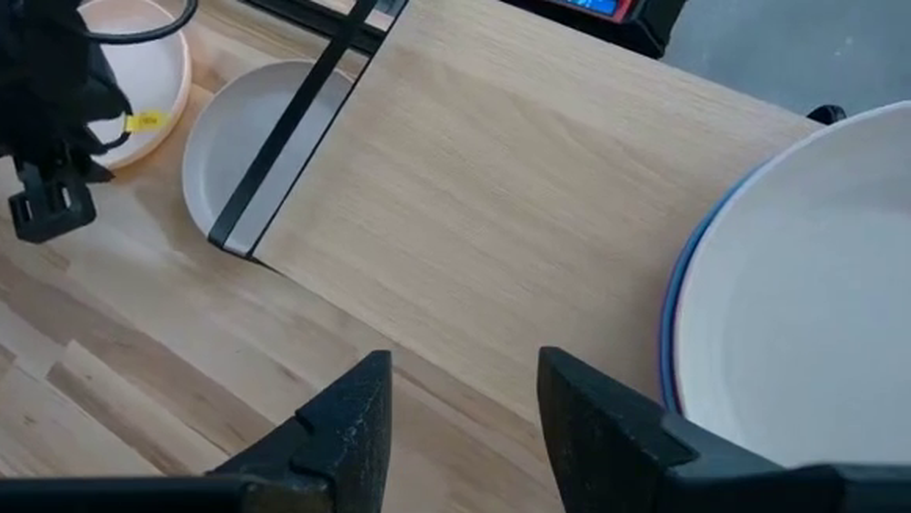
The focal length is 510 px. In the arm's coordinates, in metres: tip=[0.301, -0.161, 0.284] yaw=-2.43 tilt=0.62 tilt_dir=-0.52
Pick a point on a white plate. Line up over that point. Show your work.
White plate: at (809, 314)
Where the gripper would land: (507, 385)
Offset right in the picture ≈ 0.130 m
Offset up in the picture ≈ 0.029 m
Picture right, in the arm's axes = (cos(yaw), sin(yaw)) = (cos(-2.43), sin(-2.43)) = (-0.757, -0.653)
Picture up, in the arm's axes = (-sin(yaw), cos(yaw)) = (0.653, -0.757)
Move = offset right × picture right + offset up × picture up = 0.130 × (-0.757, -0.653) + 0.029 × (0.653, -0.757) = (-0.079, -0.107) m
New position = tip + move = (0.301, -0.161) + (-0.079, -0.107) = (0.222, -0.268) m
Length of the move = √((-0.079)² + (-0.107)²) = 0.133 m
Lined up before moving (within 0.02 m)? 0.133 ≥ 0.02, so no
